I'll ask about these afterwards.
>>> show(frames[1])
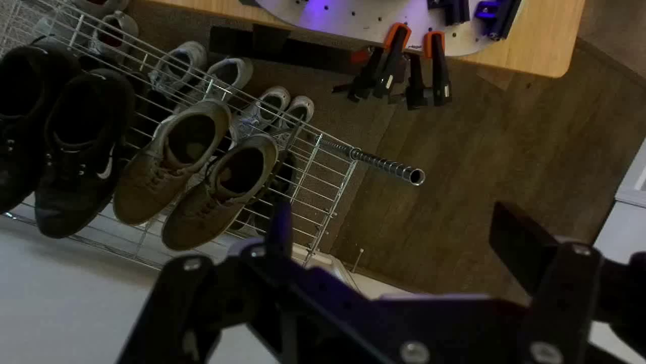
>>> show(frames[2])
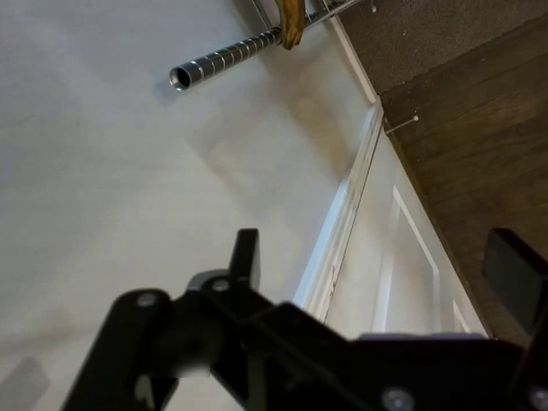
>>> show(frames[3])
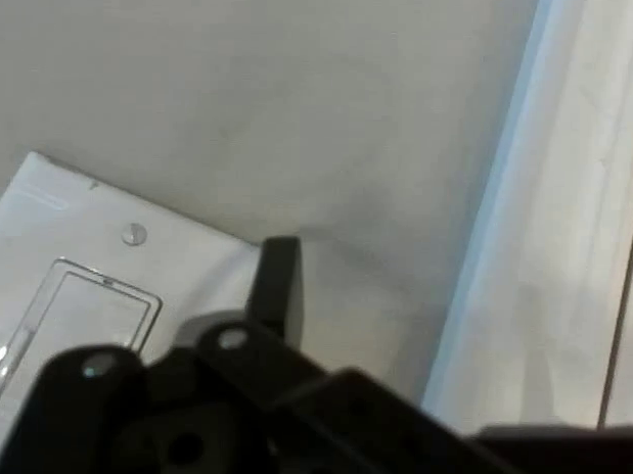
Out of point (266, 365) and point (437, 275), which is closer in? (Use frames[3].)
point (266, 365)

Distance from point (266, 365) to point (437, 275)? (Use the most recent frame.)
about 0.17 m

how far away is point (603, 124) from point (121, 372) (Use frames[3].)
about 0.25 m

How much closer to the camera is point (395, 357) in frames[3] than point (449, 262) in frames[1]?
1.56 m

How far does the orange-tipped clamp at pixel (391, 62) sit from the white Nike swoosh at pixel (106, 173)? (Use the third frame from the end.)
about 0.53 m

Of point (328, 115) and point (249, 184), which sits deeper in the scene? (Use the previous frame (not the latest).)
point (328, 115)

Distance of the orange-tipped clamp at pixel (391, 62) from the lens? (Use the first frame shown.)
about 0.55 m

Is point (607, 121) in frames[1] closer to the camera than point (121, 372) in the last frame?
no

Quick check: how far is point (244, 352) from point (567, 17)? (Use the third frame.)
about 0.25 m

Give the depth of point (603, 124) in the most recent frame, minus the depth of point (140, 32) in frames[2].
-0.15 m

